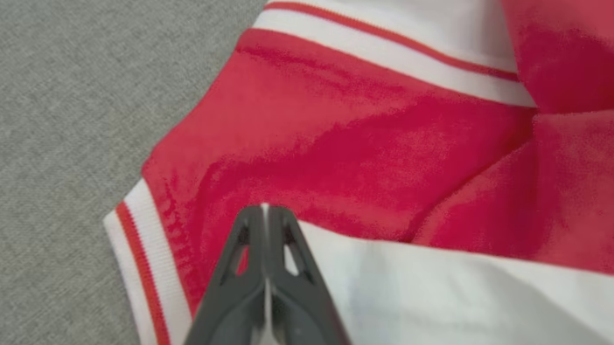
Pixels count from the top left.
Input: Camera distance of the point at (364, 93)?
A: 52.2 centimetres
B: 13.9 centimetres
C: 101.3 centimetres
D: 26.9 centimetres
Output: B
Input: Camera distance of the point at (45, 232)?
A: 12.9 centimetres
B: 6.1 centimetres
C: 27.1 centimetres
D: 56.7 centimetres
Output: A
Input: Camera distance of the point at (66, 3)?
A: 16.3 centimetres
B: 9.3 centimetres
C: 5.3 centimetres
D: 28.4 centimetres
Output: A
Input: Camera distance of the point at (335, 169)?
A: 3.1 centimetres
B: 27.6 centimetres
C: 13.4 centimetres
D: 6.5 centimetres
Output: C
